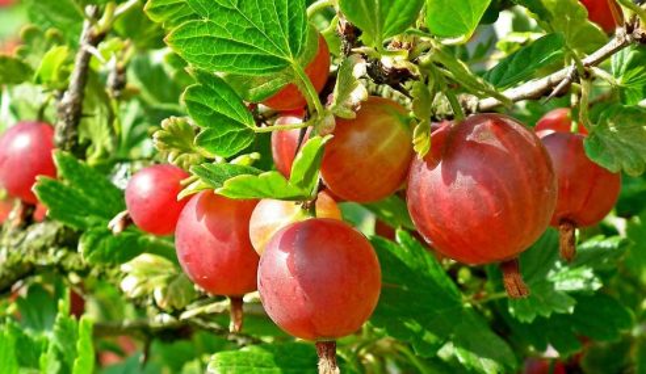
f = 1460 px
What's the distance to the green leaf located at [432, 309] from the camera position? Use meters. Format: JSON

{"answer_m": 0.238}

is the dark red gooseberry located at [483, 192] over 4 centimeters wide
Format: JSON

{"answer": false}

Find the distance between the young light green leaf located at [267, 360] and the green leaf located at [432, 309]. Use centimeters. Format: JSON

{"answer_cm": 3.0}

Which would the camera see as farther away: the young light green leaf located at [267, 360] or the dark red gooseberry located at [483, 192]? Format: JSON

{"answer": "young light green leaf"}

